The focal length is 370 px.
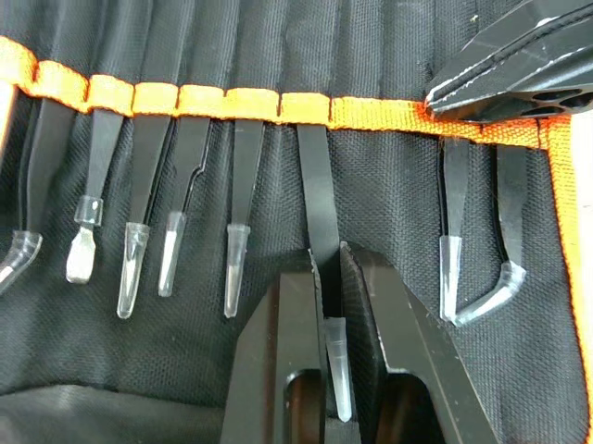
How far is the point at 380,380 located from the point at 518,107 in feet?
0.28

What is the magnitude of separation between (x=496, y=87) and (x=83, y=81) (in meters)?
0.12

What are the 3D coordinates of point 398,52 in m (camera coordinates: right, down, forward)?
(0.034, -0.055, 0.119)

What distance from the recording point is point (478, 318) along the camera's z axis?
0.10 m

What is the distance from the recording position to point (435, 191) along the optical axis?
105 millimetres

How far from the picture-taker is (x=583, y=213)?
0.356 ft

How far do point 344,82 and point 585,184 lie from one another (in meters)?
0.08

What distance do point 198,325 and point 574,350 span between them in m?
0.10

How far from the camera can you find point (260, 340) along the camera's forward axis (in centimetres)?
6.5

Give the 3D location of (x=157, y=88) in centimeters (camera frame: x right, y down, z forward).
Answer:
(-4.3, -4.2, 11.4)

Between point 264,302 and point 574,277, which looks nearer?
point 264,302

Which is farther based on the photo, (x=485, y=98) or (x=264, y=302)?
(x=485, y=98)

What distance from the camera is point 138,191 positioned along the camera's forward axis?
0.10 meters

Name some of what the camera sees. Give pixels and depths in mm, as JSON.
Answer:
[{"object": "tweezers", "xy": [319, 217], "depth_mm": 101}]

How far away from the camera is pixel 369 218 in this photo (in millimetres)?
101

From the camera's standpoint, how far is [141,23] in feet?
0.40

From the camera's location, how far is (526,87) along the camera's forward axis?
0.300 feet

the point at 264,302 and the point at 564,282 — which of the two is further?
the point at 564,282
